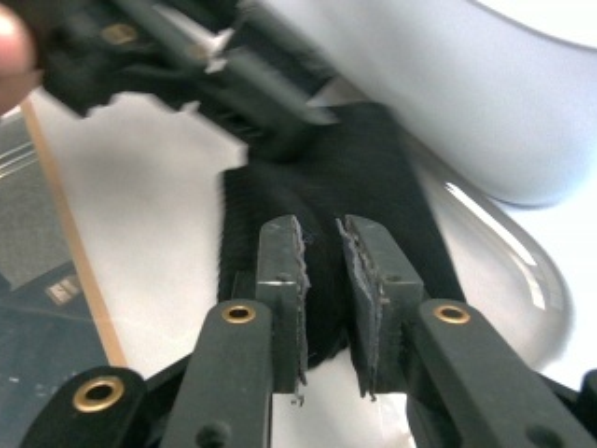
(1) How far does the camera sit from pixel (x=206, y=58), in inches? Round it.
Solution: About 4 in from the camera.
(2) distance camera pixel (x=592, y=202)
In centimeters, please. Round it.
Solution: I'd estimate 17 cm.
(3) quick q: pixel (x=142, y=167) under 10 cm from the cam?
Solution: no
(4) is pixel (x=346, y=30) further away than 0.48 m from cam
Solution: no
